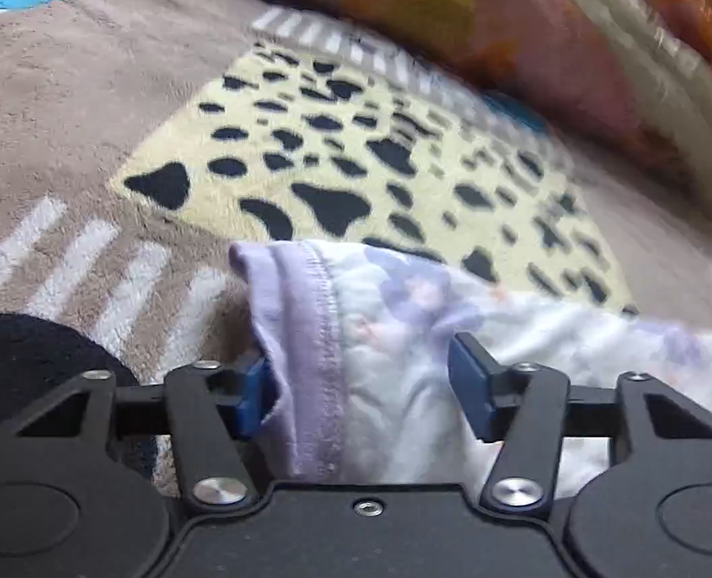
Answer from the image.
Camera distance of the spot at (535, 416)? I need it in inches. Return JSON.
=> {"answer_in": 3}
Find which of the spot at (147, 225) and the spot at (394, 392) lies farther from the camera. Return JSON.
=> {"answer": "spot at (147, 225)"}
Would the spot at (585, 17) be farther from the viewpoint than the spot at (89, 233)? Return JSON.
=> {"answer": true}
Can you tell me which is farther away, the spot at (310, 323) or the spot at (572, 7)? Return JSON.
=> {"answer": "spot at (572, 7)"}
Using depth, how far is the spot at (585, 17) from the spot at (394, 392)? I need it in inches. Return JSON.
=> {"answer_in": 22}
